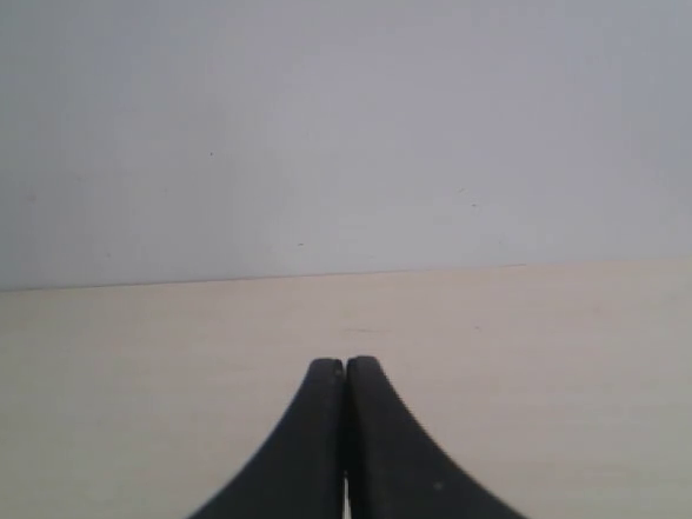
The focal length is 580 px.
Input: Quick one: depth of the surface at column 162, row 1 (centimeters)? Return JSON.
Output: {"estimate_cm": 59.5}
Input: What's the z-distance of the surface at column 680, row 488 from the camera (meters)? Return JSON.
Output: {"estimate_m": 0.361}
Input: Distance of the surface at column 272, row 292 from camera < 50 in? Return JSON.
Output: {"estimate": true}
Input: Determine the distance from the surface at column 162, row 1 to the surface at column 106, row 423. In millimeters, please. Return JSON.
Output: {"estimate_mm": 419}
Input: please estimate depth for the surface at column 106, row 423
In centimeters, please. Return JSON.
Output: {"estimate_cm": 44.9}
